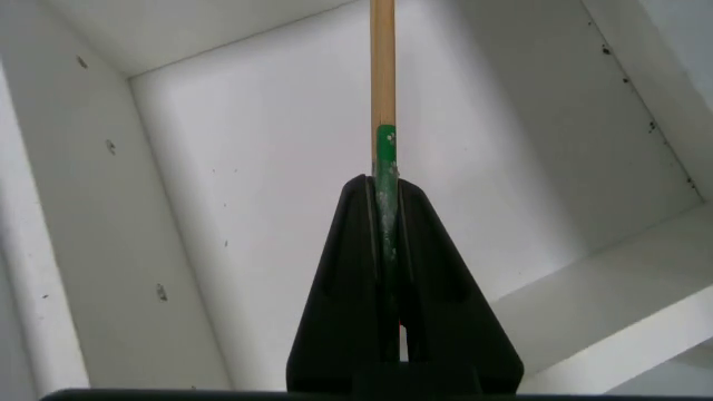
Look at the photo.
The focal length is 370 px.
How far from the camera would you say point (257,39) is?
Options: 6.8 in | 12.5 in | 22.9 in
12.5 in

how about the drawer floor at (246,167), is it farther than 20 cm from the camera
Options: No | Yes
Yes

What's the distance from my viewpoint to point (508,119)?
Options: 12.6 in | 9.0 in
12.6 in

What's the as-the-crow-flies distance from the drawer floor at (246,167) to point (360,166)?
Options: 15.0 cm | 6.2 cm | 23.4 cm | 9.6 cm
9.6 cm

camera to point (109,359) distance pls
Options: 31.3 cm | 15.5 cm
15.5 cm

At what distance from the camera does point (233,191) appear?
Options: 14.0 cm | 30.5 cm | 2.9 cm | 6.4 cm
30.5 cm

